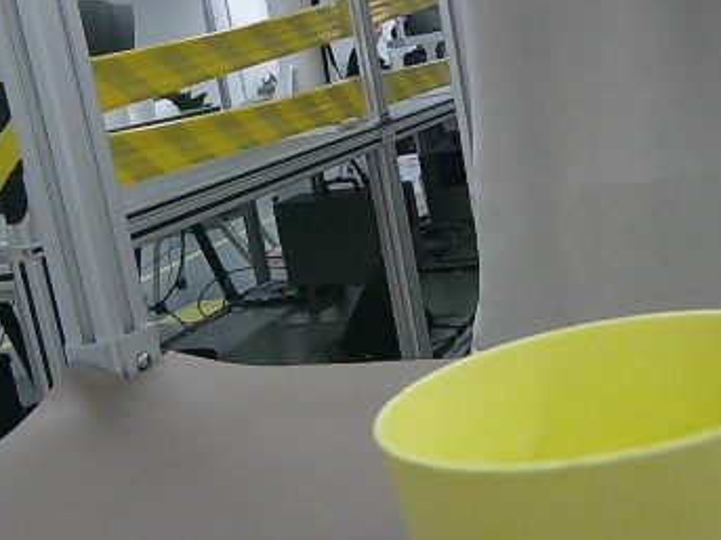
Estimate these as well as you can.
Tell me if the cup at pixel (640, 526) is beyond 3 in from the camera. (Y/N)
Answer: Y
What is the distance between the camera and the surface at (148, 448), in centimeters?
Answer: 42.7
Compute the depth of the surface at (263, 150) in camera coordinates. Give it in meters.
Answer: 1.907
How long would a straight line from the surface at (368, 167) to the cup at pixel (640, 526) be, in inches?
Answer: 86.5
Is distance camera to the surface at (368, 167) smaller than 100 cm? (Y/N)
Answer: N
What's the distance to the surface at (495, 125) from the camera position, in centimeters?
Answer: 97.2
